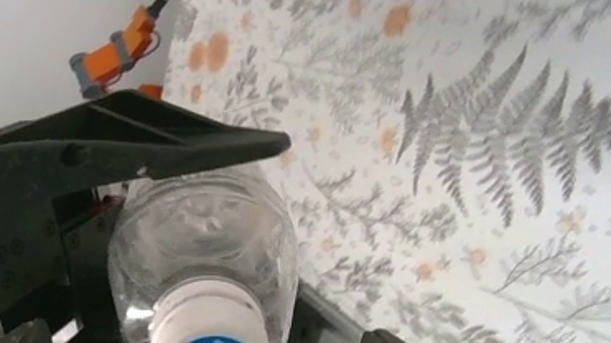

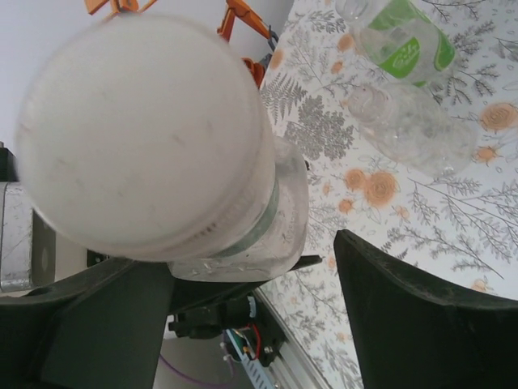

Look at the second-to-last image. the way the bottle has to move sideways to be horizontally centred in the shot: right.
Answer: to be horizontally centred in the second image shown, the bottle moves left.
